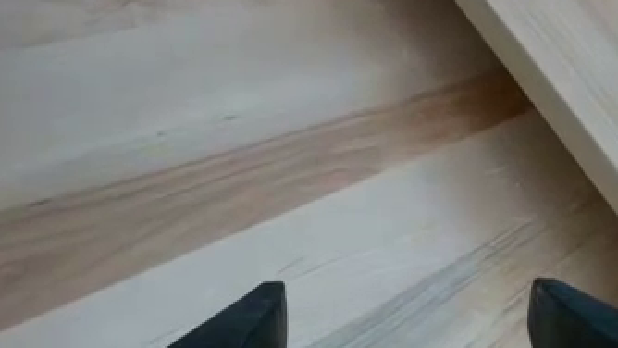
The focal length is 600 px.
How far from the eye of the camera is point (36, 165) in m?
0.19

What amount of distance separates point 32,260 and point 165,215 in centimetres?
4.0

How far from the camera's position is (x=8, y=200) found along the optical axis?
18.0 cm

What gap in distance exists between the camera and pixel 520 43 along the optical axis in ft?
0.77

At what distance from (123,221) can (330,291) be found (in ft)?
0.23

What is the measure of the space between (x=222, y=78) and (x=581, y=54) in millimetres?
149

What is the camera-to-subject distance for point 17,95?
0.650ft

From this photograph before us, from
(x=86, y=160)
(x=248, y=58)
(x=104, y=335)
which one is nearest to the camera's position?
(x=104, y=335)

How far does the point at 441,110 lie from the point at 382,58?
0.115 feet

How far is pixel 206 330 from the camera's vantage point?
0.08 meters

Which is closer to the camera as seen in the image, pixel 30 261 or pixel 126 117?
pixel 30 261

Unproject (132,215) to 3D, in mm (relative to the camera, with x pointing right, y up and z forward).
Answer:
(-55, -13, 191)

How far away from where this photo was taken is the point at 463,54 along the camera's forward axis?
29.1cm

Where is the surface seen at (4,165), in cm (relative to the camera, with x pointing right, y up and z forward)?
(-9.0, 0.2, 18.5)

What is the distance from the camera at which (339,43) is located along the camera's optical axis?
263 millimetres

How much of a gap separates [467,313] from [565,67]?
10.8 centimetres

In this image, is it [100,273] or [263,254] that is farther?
[263,254]

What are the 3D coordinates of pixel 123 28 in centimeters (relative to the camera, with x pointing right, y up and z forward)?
(-6.7, 5.3, 22.6)

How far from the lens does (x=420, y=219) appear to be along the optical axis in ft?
0.76

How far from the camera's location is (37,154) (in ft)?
0.63

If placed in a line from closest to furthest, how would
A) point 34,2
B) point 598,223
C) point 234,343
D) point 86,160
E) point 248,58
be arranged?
point 234,343 < point 86,160 < point 34,2 < point 248,58 < point 598,223

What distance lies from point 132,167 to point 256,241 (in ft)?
0.15

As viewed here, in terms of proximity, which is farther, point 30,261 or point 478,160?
point 478,160
